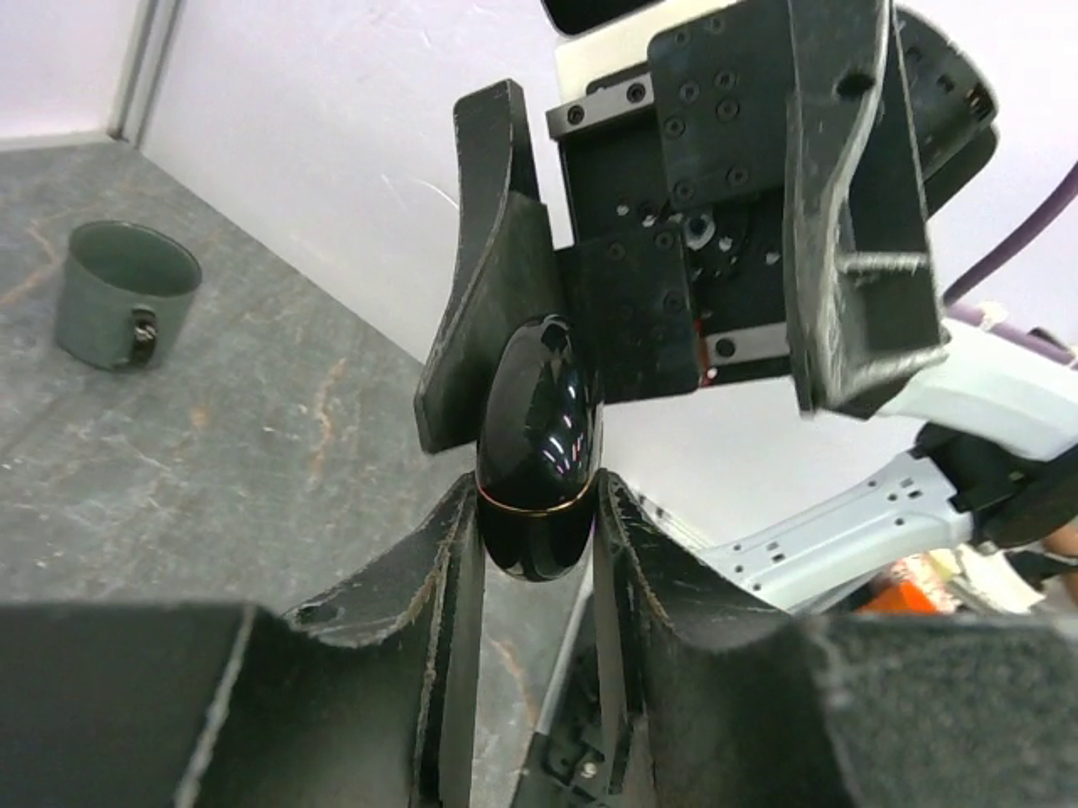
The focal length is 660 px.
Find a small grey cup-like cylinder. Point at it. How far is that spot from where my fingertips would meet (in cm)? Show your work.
Where the fingertips would meet: at (541, 489), depth ≈ 14.9 cm
Small grey cup-like cylinder: at (144, 295), depth ≈ 47.6 cm
Forward = object depth − fingertip depth = 47.6 − 14.9 = 32.7 cm
Right of the fingertips ≈ -29.3 cm
Down from the fingertips ≈ -10.0 cm
Straight-line distance = √(forward² + right² + down²) = √(32.7² + (-29.3)² + (-10.0)²) = 45.0 cm
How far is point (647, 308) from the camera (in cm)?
19.2
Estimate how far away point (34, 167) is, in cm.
63.5
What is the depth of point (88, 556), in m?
0.42
